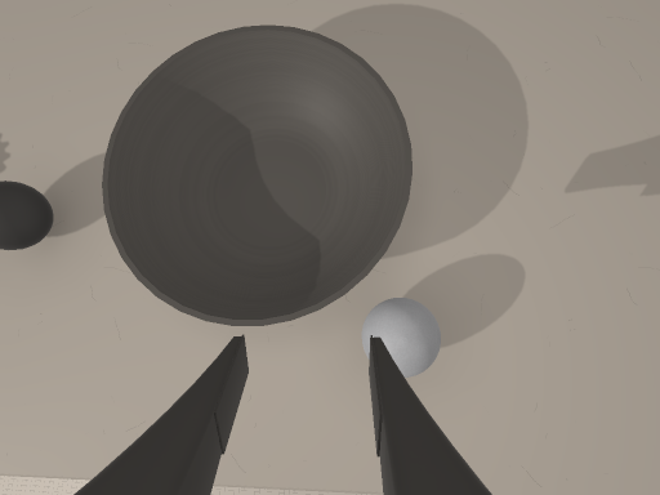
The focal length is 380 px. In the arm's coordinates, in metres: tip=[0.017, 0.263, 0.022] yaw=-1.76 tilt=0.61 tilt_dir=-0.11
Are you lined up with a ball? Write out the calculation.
Ball: at (404, 334)
Going straight down, the gripper lands at: (331, 335)
Offset right in the image ≈ 0.037 m
Offset up in the image ≈ 0.003 m
Image right, in the arm's axes = (cos(yaw), sin(yaw)) = (cos(-1.76), sin(-1.76)) = (-0.188, -0.982)
Image up, in the arm's axes = (-sin(yaw), cos(yaw)) = (0.982, -0.188)
Move = offset right * image right + offset up * image up = 0.037 * (-0.188, -0.982) + 0.003 * (0.982, -0.188) = (-0.004, -0.037) m
Goal = tip + move = (0.017, 0.263) + (-0.004, -0.037) = (0.013, 0.226) m
Distance to move = sqrt((-0.004)^2 + (-0.037)^2) = 0.037 m
Lined up (within 0.02 m)? 0.037 >= 0.02, so no
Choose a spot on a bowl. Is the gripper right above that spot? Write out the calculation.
Bowl: at (257, 175)
Going straight down, the gripper lands at: (331, 335)
Offset right in the image ≈ -0.046 m
Offset up in the image ≈ 0.095 m
Image right, in the arm's axes = (cos(yaw), sin(yaw)) = (cos(-1.76), sin(-1.76)) = (-0.188, -0.982)
Image up, in the arm's axes = (-sin(yaw), cos(yaw)) = (0.982, -0.188)
Move = offset right * image right + offset up * image up = -0.046 * (-0.188, -0.982) + 0.095 * (0.982, -0.188) = (0.102, 0.027) m
Goal = tip + move = (0.017, 0.263) + (0.102, 0.027) = (0.119, 0.290) m
Distance to move = sqrt(0.102^2 + 0.027^2) = 0.106 m
Lined up (within 0.02 m)? 0.106 >= 0.02, so no
